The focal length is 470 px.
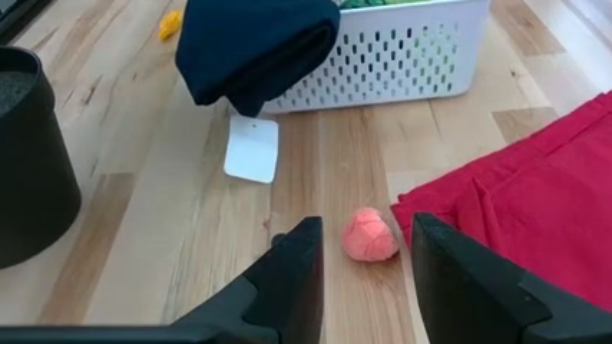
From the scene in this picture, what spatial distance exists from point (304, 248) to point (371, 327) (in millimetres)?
167

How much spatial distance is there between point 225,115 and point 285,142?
0.07 m

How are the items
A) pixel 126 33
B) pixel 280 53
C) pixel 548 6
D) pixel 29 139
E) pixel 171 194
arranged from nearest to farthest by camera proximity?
pixel 29 139 → pixel 280 53 → pixel 171 194 → pixel 548 6 → pixel 126 33

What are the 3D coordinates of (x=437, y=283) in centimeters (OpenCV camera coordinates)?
(2.5, 2.1, 8.7)

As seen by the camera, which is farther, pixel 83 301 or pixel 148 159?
pixel 148 159

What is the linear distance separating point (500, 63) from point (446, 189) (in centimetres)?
17.4

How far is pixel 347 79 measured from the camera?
348 mm

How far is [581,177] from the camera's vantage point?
0.903ft

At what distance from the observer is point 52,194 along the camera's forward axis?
0.29 meters

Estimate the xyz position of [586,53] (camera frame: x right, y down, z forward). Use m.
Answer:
(0.246, -0.103, 0.392)

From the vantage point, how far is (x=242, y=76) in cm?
30.4

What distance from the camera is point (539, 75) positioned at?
377 mm

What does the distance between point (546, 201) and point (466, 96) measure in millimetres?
128

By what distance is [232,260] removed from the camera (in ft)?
0.91

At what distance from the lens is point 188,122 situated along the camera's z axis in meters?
0.38

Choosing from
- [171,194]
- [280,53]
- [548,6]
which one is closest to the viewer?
[280,53]

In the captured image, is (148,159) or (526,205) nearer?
(526,205)

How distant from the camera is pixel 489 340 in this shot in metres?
0.07

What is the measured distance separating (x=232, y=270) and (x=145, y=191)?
0.330 ft

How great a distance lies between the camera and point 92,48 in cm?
50.6

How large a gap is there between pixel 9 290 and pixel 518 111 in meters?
0.36

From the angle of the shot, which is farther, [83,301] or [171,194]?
[171,194]

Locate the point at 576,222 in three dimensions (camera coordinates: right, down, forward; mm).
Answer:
(151, 28, 253)
